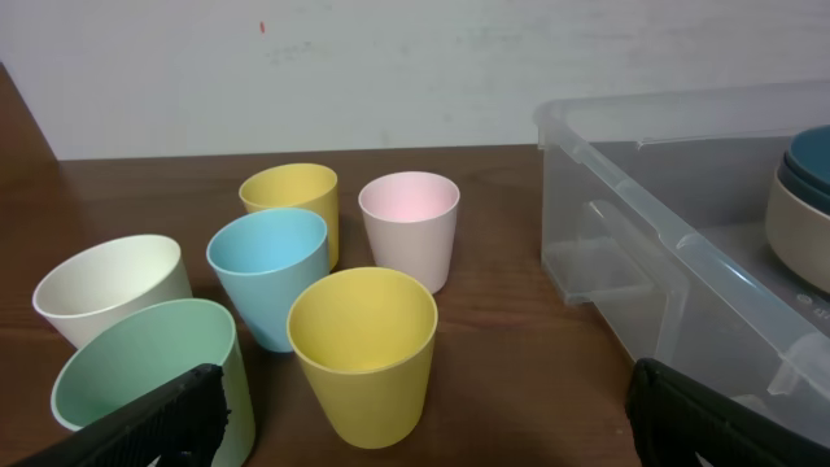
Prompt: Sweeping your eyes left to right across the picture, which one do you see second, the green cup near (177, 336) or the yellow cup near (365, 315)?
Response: the yellow cup

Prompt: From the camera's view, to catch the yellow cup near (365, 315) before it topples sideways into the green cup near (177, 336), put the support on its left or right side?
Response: left

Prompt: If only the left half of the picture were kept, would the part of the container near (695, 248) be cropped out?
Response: yes

